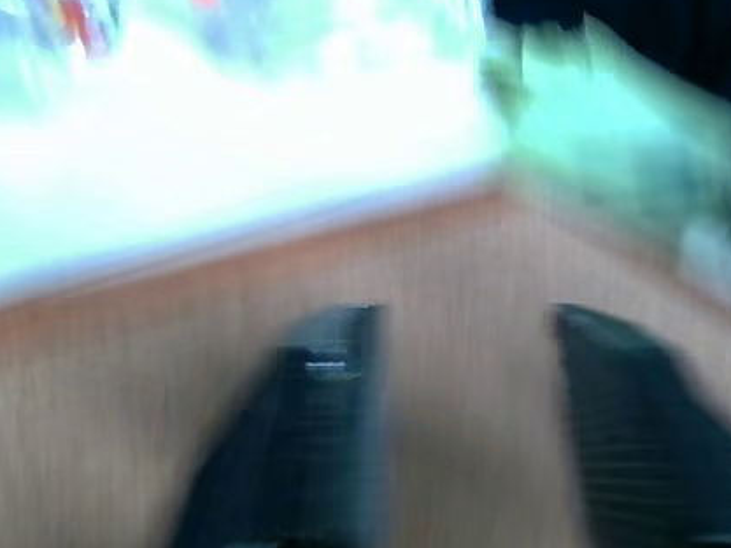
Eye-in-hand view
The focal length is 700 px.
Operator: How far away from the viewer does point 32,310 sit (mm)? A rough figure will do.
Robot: 183 mm from the camera.
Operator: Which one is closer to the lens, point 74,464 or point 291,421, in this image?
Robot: Point 291,421 is the nearer one.
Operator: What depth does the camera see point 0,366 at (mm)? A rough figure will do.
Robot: 165 mm.
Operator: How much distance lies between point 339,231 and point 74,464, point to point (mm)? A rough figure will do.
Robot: Roughly 134 mm in a straight line.
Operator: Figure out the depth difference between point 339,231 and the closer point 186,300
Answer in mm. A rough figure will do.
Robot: Depth difference is 55 mm.
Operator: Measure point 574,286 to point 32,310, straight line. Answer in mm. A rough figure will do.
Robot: 193 mm
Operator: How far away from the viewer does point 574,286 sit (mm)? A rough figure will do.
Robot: Somewhere near 274 mm.
